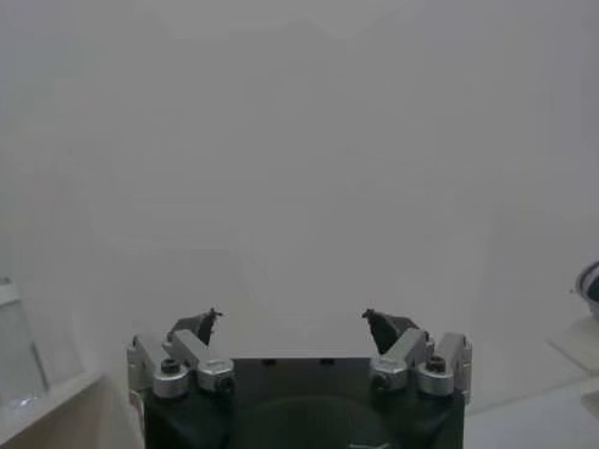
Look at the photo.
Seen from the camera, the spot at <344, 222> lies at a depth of 63.0 centimetres.
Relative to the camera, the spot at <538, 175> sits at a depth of 62.4 centimetres.
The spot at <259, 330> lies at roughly 64.0 centimetres from the camera.
